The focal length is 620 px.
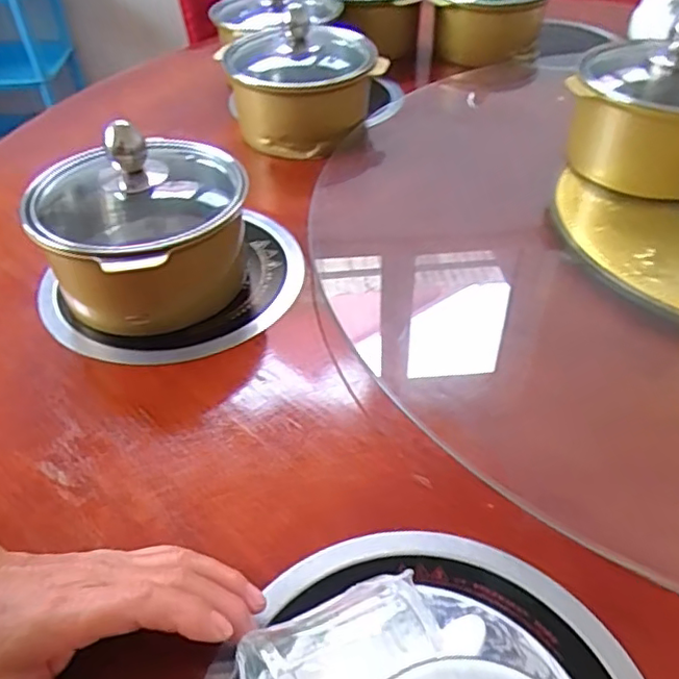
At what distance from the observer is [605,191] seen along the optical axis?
59.7 centimetres

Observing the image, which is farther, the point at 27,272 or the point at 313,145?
the point at 313,145

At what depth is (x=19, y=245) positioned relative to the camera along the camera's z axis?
55.7 cm

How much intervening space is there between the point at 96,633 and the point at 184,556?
0.054 m

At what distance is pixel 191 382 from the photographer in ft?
1.467

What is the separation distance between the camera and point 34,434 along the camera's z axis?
41.1 cm

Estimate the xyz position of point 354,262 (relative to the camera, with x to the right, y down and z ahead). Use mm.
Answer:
(59, -301, 2448)

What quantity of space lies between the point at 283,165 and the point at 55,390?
0.374m

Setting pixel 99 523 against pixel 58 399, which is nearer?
pixel 99 523

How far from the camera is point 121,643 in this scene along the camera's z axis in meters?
0.298

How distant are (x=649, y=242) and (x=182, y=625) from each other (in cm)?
47.4

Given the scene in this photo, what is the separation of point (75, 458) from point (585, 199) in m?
0.490

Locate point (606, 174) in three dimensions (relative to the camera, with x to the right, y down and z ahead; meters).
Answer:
(0.257, -0.159, 0.598)

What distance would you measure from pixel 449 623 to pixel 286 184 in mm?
521

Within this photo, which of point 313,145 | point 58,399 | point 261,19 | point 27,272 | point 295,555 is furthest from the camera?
point 261,19

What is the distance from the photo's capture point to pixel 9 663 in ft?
0.885

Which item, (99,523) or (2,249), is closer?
(99,523)

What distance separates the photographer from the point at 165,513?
0.371 metres

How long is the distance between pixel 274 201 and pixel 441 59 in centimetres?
44.5

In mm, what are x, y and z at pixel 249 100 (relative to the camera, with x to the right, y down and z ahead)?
(-97, -256, 667)

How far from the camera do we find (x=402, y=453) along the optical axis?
1.328ft

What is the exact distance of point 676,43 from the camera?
0.544 m

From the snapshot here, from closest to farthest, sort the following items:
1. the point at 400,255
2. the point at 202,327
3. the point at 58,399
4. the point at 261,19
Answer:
the point at 58,399 < the point at 202,327 < the point at 261,19 < the point at 400,255
